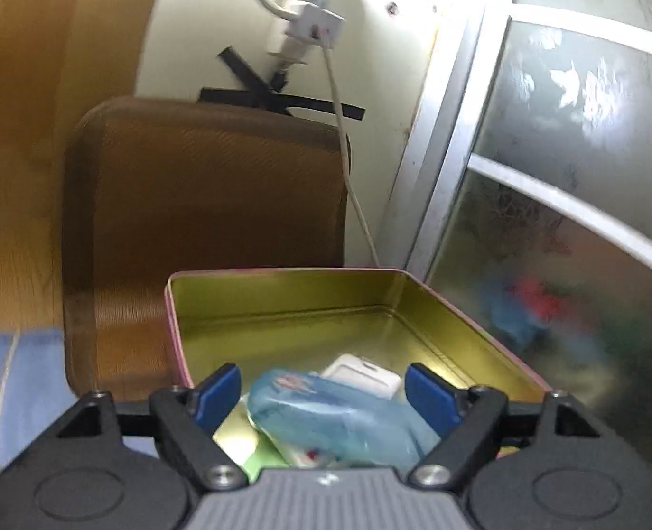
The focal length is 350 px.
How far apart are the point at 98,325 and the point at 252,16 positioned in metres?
0.374

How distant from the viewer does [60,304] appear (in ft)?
1.044

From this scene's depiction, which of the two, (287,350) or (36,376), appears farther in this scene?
(287,350)

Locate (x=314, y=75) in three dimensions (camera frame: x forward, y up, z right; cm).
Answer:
(39.4, 23.7, -1.5)

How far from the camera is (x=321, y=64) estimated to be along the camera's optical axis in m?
0.392

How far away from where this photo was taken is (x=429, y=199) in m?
0.534

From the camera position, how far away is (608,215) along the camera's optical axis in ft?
1.071

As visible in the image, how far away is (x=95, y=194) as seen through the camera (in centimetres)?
29.8

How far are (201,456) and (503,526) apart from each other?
60mm

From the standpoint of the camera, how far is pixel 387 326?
43.4 centimetres

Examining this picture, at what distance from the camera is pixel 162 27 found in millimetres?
276

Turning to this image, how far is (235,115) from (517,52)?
1.359 ft

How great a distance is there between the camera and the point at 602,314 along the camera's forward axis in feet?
1.105

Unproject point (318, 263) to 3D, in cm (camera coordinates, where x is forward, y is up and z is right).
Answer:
(48.2, 0.3, -1.0)

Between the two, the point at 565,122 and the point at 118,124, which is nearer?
the point at 118,124

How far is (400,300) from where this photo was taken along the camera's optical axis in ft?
1.438

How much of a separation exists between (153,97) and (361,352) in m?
0.364

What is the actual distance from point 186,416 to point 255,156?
0.343 meters

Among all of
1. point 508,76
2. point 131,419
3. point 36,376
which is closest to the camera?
point 131,419

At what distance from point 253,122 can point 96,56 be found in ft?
0.644

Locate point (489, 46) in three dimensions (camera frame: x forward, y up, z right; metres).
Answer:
(0.426, 0.344, 0.248)

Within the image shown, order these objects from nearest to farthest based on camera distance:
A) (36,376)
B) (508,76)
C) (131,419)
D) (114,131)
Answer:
(131,419)
(36,376)
(114,131)
(508,76)

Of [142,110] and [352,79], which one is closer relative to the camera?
[142,110]
